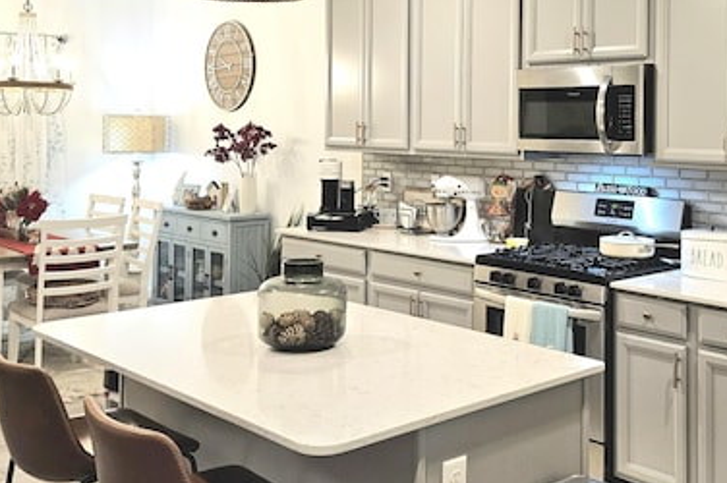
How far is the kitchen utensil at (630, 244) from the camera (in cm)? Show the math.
Endpoints: (598, 244), (655, 247)
Physical span ≈ 24.8 cm
Apparent span = √((655 - 598)² + (247 - 244)²) = 57 px
Focal length ≈ 950 px
Distance from the camera = focal length · physical span / apparent span = 950 · 24.8 / 57 = 413.3 cm
